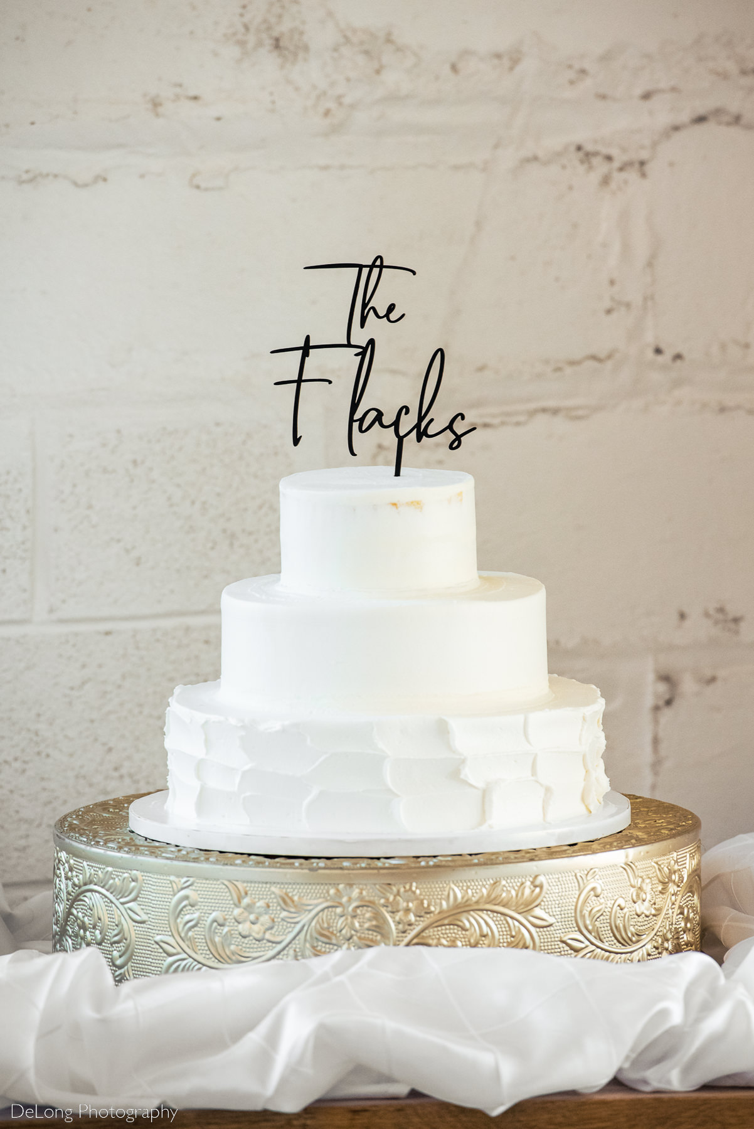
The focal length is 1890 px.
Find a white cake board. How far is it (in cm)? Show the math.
Position in the image: (376, 846)
Endpoints: (132, 829), (626, 825)
Span in the image = sqrt((626 - 132)**2 + (829 - 825)**2) = 494 px
Real span ~ 35.7 cm
Depth = focal length * real span / span in the image = 1890 * 35.7 / 494 = 136.6 cm
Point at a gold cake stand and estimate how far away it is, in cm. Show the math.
Position in the image: (374, 895)
Endpoints: (58, 900), (699, 891)
Span in the image = sqrt((699 - 58)**2 + (900 - 891)**2) = 641 px
Real span ~ 45.7 cm
Depth = focal length * real span / span in the image = 1890 * 45.7 / 641 = 134.7 cm
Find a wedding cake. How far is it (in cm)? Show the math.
Position in the image: (382, 687)
Endpoints: (179, 687), (598, 694)
Span in the image = sqrt((598 - 179)**2 + (694 - 687)**2) = 419 px
Real span ~ 31.1 cm
Depth = focal length * real span / span in the image = 1890 * 31.1 / 419 = 140.3 cm
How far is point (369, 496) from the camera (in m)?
1.411
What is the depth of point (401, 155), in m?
1.985
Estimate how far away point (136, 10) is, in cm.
194.6
